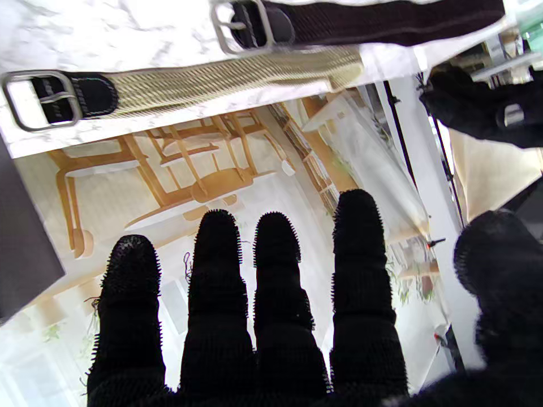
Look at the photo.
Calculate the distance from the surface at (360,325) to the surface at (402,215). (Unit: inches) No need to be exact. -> 52 inches
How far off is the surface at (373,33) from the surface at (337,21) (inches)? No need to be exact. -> 2 inches
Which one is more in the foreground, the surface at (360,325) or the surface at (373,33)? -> the surface at (360,325)
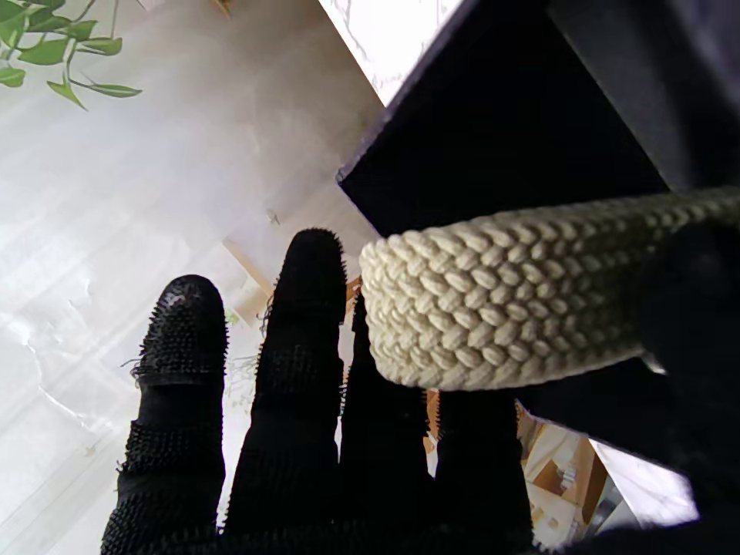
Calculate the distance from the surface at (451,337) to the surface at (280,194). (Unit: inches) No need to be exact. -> 17 inches
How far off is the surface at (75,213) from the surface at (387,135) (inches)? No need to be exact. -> 14 inches
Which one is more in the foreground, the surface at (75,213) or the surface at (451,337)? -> the surface at (451,337)
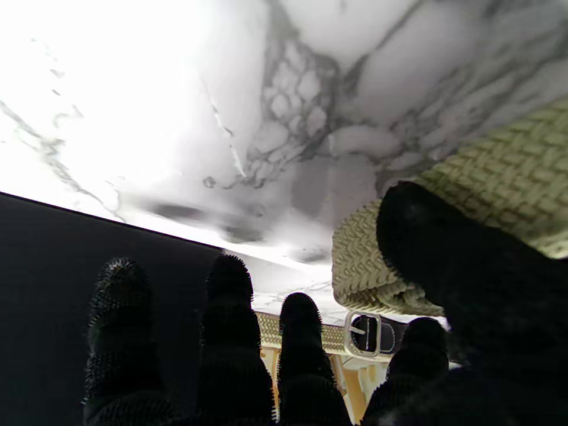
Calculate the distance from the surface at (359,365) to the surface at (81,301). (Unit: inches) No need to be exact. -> 45 inches
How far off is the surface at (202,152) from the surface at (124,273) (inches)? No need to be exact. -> 2 inches
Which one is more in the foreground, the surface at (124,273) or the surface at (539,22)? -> the surface at (539,22)
